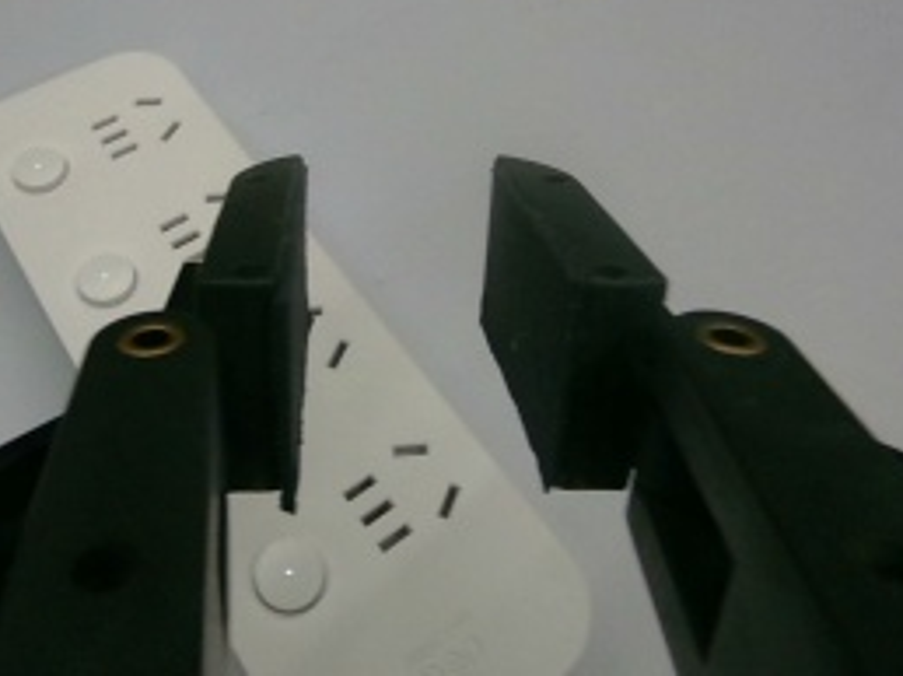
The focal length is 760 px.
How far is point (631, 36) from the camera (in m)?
0.30
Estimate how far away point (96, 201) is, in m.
0.20
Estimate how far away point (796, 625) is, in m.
0.05
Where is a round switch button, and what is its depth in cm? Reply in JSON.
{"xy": [292, 562], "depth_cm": 15.4}
